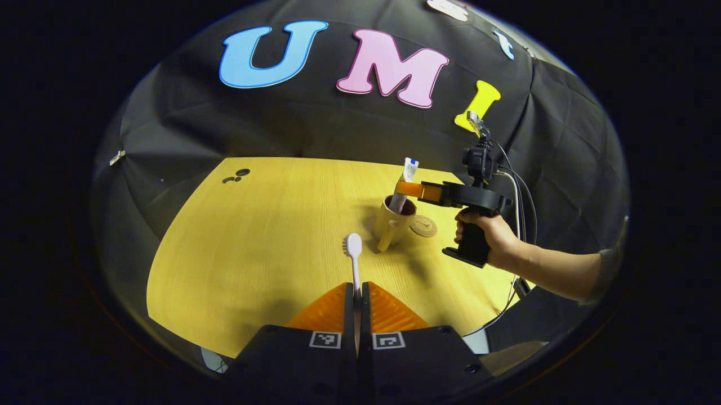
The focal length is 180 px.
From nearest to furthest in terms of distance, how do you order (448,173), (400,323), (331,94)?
1. (400,323)
2. (331,94)
3. (448,173)

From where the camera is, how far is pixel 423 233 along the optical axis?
0.467 metres

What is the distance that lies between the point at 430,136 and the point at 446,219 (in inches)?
15.34

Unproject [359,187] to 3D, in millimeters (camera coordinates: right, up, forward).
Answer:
(1, 77, 589)

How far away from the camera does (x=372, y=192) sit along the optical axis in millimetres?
581

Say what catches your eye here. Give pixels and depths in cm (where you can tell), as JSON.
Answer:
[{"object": "cup", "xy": [393, 220], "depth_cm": 33.7}, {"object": "toothpaste", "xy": [409, 170]}, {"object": "round brown coaster", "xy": [423, 226], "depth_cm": 49.0}, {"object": "toothbrush", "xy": [354, 265]}, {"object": "pale wooden desk", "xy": [253, 248], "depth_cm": 32.6}]

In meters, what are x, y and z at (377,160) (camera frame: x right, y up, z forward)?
(0.077, 0.226, 0.728)

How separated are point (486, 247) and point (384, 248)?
0.677ft

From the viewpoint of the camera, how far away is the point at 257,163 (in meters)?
0.589

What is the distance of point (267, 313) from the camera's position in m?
0.229

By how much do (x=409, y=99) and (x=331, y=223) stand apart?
21.01 inches

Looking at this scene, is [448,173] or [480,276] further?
[448,173]

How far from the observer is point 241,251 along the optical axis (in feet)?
1.021

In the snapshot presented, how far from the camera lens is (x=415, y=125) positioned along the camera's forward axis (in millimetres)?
598

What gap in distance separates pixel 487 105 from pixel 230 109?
1.002 m

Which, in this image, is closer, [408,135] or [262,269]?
[262,269]

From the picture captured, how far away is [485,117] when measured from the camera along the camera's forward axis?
0.568 m

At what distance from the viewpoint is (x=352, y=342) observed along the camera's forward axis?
62mm
